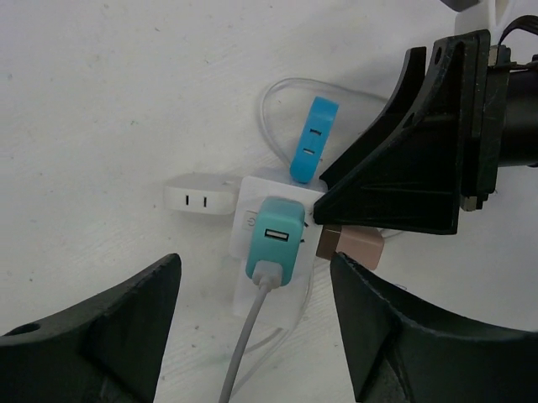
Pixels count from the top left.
length the blue adapter at pixel <313, 138> please
In m, please. No need to be exact.
0.06 metres

What's the length of the vector from the brown plug at pixel <352, 247> to the white plug at pixel <199, 194> in m? No need to be exact.
0.11 metres

Say which is nearer to the lens: the brown plug at pixel <352, 247> or the teal plug at pixel <276, 239>.
The teal plug

